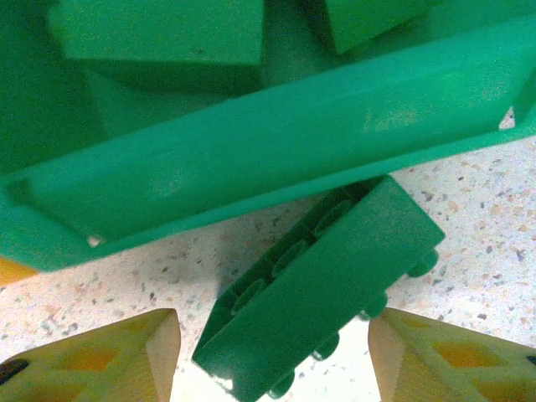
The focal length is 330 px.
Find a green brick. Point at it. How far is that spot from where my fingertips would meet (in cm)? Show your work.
Where the fingertips would meet: pixel (274, 326), depth ≈ 9.3 cm
Green brick: pixel (159, 45), depth ≈ 6.1 cm
Ahead = object depth - fingertip depth = 6.1 - 9.3 = -3.2 cm
Right of the fingertips ≈ -2.2 cm
Down from the fingertips ≈ -6.5 cm
Distance = √(ahead² + right² + down²) = √((-3.2)² + (-2.2)² + (-6.5)²) = 7.6 cm
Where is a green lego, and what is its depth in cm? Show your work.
Pixel: (365, 236)
Edges: (218, 381), (412, 200)
Apparent size = √((412 - 218)² + (381 - 200)²) = 265 px
True size ≈ 6.2 cm
Distance from the camera = focal length × true size / apparent size = 330 × 6.2 / 265 = 7.7 cm
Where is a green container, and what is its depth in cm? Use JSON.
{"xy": [112, 167], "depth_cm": 5.6}
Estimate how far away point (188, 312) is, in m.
0.110
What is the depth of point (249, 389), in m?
0.079
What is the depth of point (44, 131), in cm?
6.9
